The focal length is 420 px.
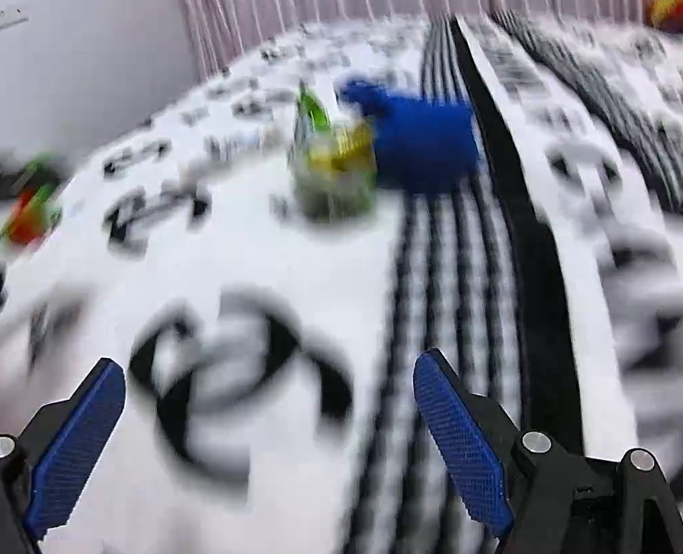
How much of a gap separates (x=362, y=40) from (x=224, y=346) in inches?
38.96

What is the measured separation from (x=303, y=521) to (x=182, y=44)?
100.75 inches

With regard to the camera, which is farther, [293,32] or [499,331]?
[293,32]

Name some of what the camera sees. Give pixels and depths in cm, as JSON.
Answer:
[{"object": "snack bag", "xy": [333, 167], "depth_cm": 25.8}, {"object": "toy car", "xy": [32, 208], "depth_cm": 17.2}]

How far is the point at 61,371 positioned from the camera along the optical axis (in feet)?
0.650

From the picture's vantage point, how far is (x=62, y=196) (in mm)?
417

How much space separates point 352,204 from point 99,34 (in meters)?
1.916

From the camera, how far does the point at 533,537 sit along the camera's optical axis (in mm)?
54

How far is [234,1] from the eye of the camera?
1968mm

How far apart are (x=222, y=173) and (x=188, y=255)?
0.132 meters

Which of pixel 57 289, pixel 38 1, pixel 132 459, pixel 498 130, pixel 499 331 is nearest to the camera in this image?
pixel 132 459

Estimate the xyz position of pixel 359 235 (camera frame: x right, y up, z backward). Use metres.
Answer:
(0.012, 0.026, -0.264)

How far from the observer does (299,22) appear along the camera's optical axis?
2022 mm

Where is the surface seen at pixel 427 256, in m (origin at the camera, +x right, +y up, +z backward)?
(0.051, 0.012, -0.241)

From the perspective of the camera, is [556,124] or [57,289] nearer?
[57,289]

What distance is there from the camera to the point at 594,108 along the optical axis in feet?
1.368

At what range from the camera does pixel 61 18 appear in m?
1.205

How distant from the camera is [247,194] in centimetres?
33.3
